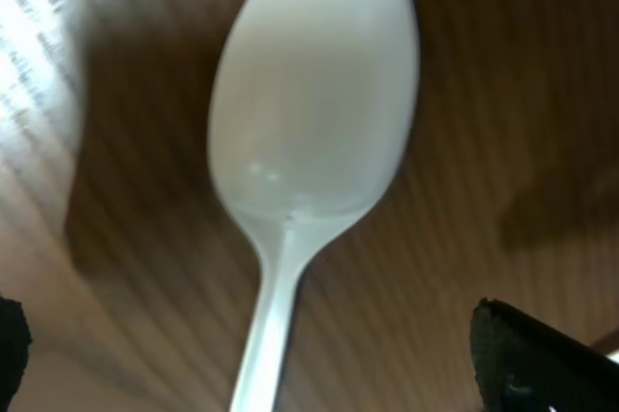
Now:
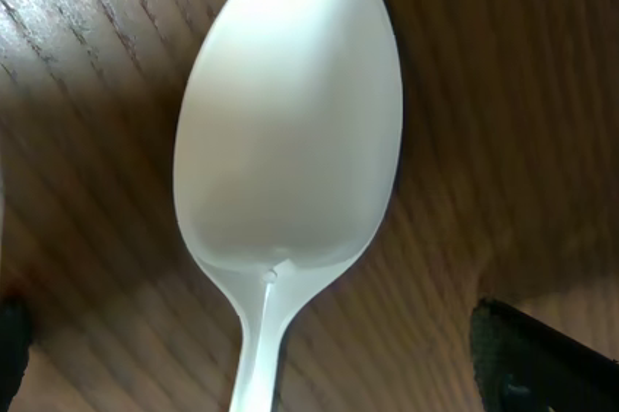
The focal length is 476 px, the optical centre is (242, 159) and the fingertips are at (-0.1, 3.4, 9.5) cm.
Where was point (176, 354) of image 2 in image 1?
[201, 290]
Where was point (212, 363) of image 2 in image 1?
[233, 304]
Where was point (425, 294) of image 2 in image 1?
[430, 251]
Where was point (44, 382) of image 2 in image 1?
[85, 309]
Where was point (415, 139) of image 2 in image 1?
[427, 106]
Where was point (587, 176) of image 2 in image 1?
[584, 147]
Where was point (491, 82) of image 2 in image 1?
[498, 56]
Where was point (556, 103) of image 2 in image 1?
[558, 77]
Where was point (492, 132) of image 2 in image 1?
[498, 103]
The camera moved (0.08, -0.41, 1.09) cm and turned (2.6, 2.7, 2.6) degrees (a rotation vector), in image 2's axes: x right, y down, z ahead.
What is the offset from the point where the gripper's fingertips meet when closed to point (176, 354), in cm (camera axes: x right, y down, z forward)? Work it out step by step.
In image 1: (201, 290)
Lens distortion: small
Corrected for the turn = (201, 290) rotated by (-2.6, -2.7, -2.6) degrees = (184, 317)
Parallax in y = 317 − 354 = -37 px
Pixels from centre = 317 − 159 = 158 px
Depth = (focal length × move down − pixels from centre × move ahead) ÷ parallax = (476 × (-0.41) − 158 × 1.09) ÷ (-37) = (-195.16 − 172.22) ÷ (-37) = -367.38 ÷ (-37) = 9.9 cm
Right of the camera = (x − centre x) × depth ÷ focal length = (176 − 242) × 9.9 ÷ 476 = -1.4 cm
Down from the camera = (y − centre y) × depth ÷ focal length = (354 − 159) × 9.9 ÷ 476 = 4.1 cm
From the fingertips = (right, down, depth) − fingertips = (-1.4, 4.1, 9.9) − (-0.1, 3.4, 9.5) = (-1.3, 0.7, 0.4) cm
Is that point where the fingertips would close? yes
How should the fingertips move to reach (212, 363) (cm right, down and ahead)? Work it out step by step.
In image 1: (233, 304)
Lens distortion: small
Corrected for the turn = (233, 304) rotated by (-2.6, -2.7, -2.6) degrees = (217, 329)
Parallax in y = 329 − 363 = -34 px
Pixels from centre = 329 − 159 = 170 px
Depth = (focal length × move down − pixels from centre × move ahead) ÷ parallax = (476 × (-0.41) − 170 × 1.09) ÷ (-34) = (-195.16 − 185.3) ÷ (-34) = -380.46 ÷ (-34) = 11.2 cm
Right of the camera = (x − centre x) × depth ÷ focal length = (212 − 242) × 11.2 ÷ 476 = -0.7 cm
Down from the camera = (y − centre y) × depth ÷ focal length = (363 − 159) × 11.2 ÷ 476 = 4.8 cm
From the fingertips = (right, down, depth) − fingertips = (-0.7, 4.8, 11.2) − (-0.1, 3.4, 9.5) = (-0.6, 1.4, 1.7) cm
Is that point where the fingertips would close? no
